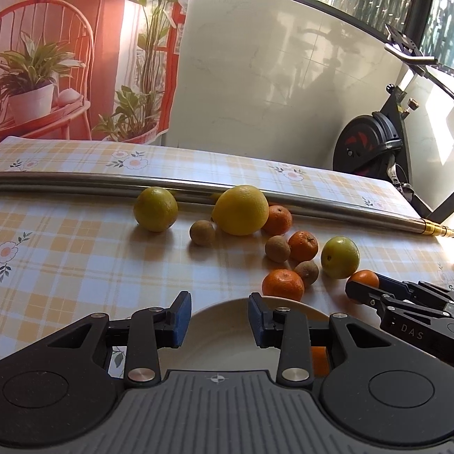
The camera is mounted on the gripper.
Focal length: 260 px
<question>If the camera rolled a full turn around its lens axis, which side of the image would the greenish-yellow fruit located at x=156, y=210 be on, left or right?
(A) right
(B) left</question>
<answer>(B) left</answer>
<question>If the camera pans steadily, which direction, left or right, makes the greenish-yellow fruit located at x=156, y=210 drop out of view soonest?
(A) right
(B) left</question>
<answer>(A) right</answer>
